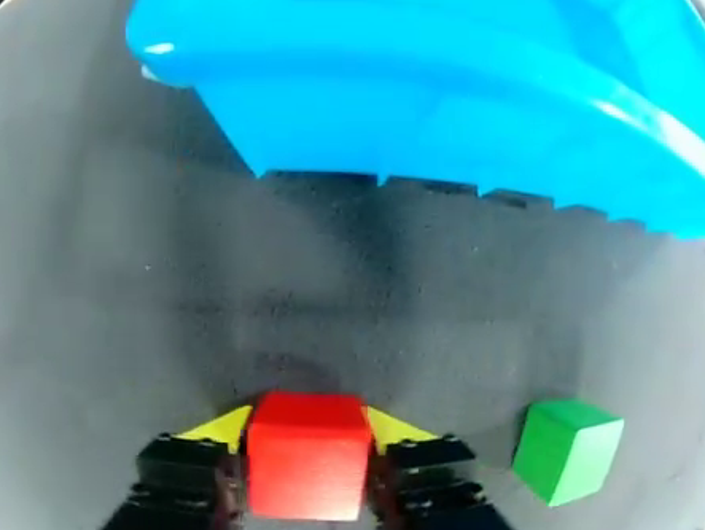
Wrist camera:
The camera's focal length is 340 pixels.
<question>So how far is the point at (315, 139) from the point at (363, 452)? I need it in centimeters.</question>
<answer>About 7.3 centimetres</answer>
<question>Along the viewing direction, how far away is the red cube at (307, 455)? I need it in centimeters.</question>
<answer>About 6.9 centimetres</answer>
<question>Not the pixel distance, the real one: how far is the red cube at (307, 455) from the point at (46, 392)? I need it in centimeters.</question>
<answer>About 11.4 centimetres</answer>
